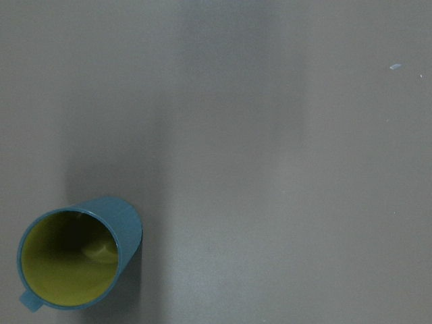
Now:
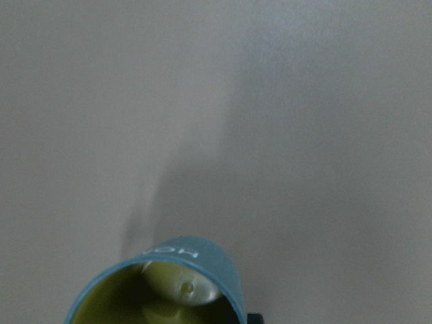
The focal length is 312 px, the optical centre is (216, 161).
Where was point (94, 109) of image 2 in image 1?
out of view
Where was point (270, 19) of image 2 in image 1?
out of view
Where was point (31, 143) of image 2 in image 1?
out of view
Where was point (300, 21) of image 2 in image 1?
out of view
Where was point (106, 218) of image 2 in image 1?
out of view
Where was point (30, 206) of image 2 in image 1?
out of view
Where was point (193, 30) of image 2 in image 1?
out of view
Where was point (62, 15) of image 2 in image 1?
out of view
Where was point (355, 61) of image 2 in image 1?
out of view
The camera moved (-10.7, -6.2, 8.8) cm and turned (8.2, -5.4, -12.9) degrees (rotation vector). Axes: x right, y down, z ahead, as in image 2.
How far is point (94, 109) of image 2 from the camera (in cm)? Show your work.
Same point in image 1: out of view, so can't triangulate
Depth by eye ≈ 28.9 cm
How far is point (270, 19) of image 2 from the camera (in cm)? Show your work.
Same point in image 1: out of view, so can't triangulate
Depth by eye ≈ 29.2 cm
